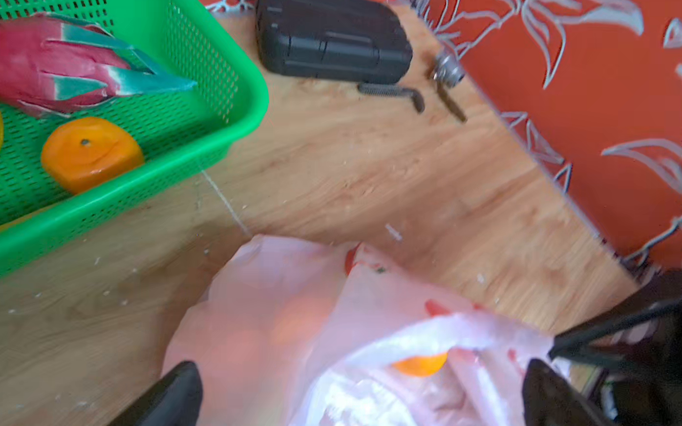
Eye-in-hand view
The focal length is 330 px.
Q1. If you measured from the camera, would point (606, 343) or point (57, 390) be closer?
A1. point (606, 343)

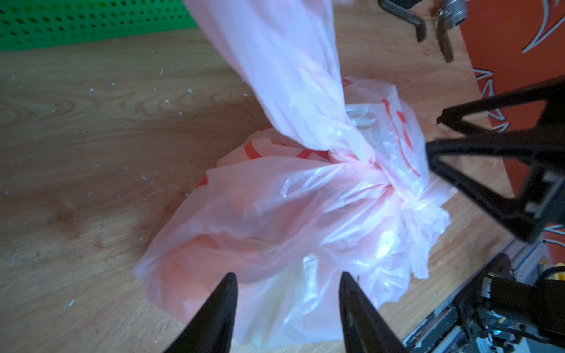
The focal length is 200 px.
Q2. If you measured from the camera, would point (369, 53) or point (229, 130) be closer?
A2. point (229, 130)

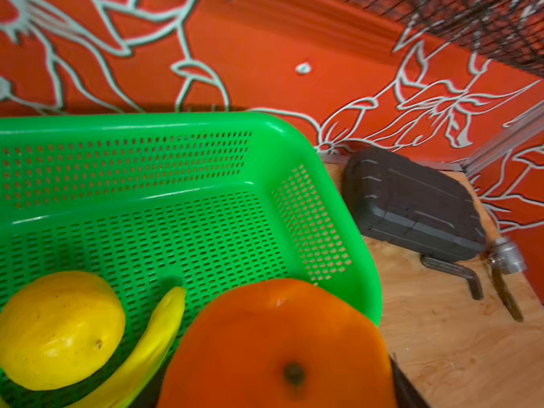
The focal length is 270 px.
Q3. If you measured from the camera, would point (341, 136) or point (118, 354) be closer?
A3. point (118, 354)

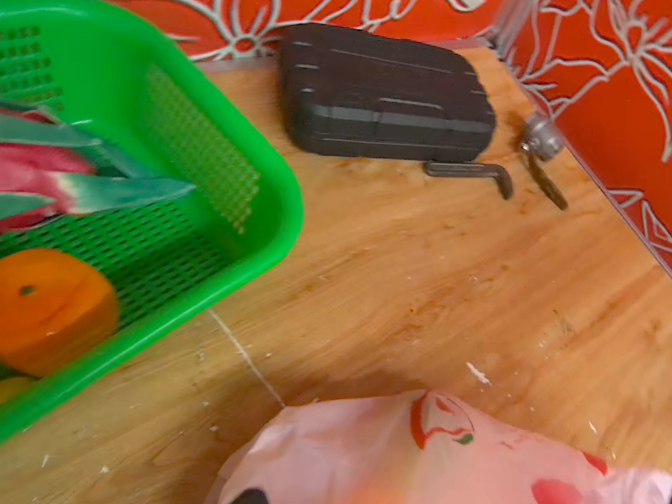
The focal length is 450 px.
Q4. If you measured from the camera, would point (658, 50) or point (203, 201) be closer?
A4. point (203, 201)

